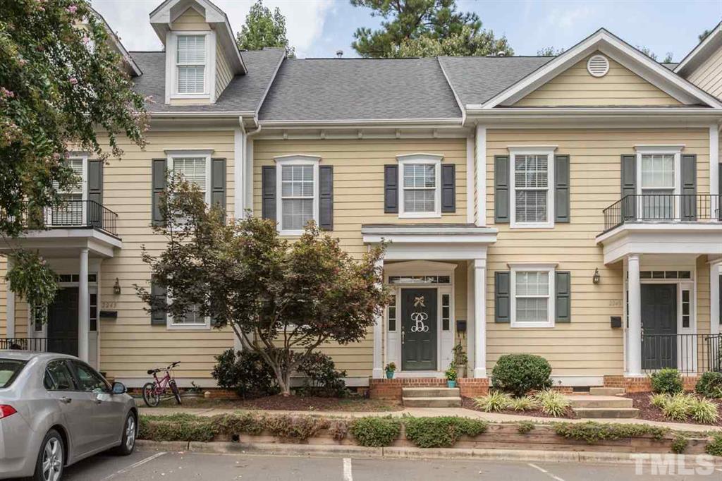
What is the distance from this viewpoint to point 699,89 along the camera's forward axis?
16.7m

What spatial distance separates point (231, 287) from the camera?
44.4ft

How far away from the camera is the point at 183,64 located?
1744 centimetres

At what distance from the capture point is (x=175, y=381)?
54.7 feet

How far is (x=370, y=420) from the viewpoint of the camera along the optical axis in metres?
11.2

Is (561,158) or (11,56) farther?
(561,158)

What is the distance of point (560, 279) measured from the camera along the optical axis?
16656 mm

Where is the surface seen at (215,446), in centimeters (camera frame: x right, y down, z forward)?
(-213, 301, 1090)

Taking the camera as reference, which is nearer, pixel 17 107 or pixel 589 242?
pixel 17 107

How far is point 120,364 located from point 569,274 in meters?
10.3

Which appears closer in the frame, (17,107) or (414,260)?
(17,107)

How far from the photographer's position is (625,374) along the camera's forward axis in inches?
622

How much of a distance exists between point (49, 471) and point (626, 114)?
1372cm

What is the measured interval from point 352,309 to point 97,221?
6.89 metres

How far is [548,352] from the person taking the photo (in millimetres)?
16500

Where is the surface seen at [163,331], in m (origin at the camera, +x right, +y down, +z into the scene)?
(-4.44, 2.06, 16.77)

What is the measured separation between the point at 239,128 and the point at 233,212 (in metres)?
1.93

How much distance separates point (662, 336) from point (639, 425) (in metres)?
5.84

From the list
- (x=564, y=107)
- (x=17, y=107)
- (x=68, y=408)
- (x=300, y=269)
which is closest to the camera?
(x=68, y=408)

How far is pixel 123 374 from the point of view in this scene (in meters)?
16.7

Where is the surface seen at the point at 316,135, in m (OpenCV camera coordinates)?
(-1.03, -2.44, 17.33)

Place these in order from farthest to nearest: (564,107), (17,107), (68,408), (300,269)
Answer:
(564,107)
(300,269)
(17,107)
(68,408)

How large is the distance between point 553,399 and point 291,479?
21.0ft
